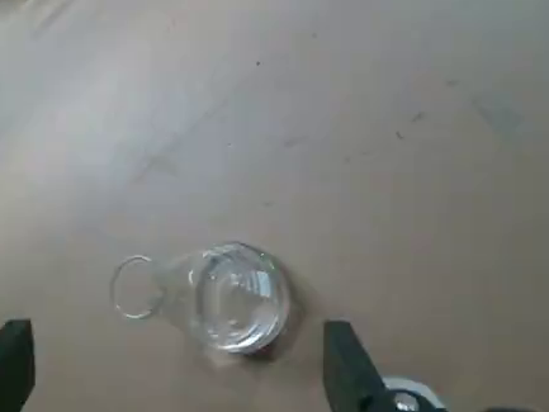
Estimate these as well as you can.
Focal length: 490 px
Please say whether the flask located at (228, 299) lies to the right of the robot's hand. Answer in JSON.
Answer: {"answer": true}
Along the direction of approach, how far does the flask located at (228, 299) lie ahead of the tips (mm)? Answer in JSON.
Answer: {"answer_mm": 235}
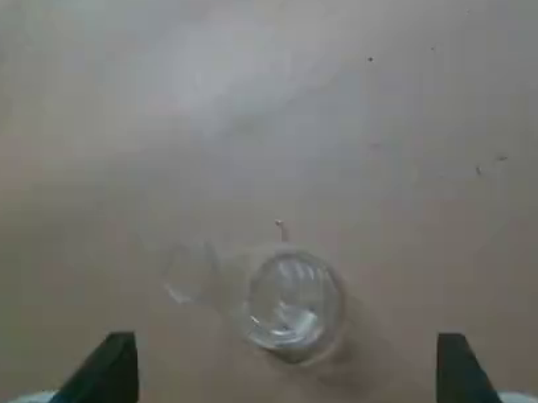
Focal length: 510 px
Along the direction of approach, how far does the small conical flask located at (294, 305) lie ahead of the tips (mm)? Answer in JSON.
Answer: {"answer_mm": 237}
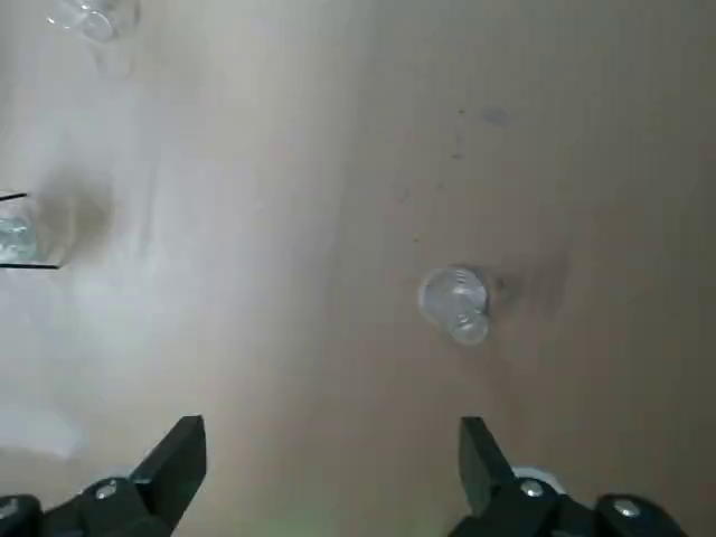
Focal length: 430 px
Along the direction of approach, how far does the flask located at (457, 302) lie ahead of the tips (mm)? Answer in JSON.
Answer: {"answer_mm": 416}
